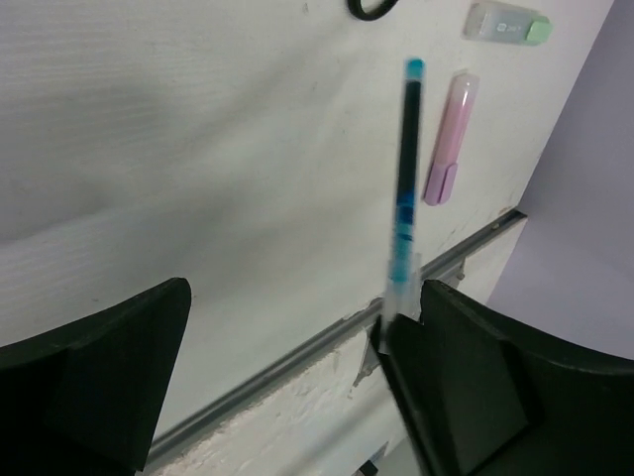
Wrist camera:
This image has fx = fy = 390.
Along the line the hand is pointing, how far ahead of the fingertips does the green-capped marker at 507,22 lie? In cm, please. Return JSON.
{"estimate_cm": 22.2}

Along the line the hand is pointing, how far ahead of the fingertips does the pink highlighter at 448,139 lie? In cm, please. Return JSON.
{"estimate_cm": 19.0}

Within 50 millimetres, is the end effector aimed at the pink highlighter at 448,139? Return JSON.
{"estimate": false}

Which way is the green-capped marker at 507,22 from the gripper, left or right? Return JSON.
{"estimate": "right"}

